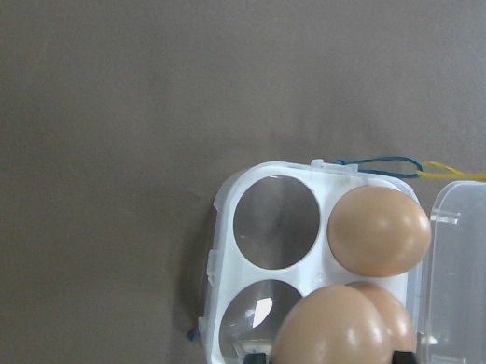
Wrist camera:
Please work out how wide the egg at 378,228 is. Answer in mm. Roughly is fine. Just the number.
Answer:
46
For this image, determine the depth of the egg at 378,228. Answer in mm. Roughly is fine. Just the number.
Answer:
191
